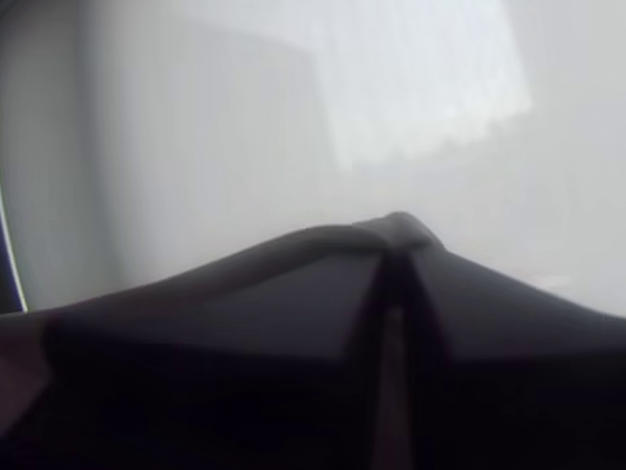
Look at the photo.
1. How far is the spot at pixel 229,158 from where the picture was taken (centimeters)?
It's about 75.2 cm away.
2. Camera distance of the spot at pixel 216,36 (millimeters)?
Roughly 728 mm from the viewpoint.
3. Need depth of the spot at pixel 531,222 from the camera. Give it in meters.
I'd say 0.564 m.
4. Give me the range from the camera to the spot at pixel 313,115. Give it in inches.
The camera is 26.5 in from the spot at pixel 313,115.
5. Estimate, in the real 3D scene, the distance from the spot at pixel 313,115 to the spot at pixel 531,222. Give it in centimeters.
They're about 32.7 cm apart.
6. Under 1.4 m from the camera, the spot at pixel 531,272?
yes
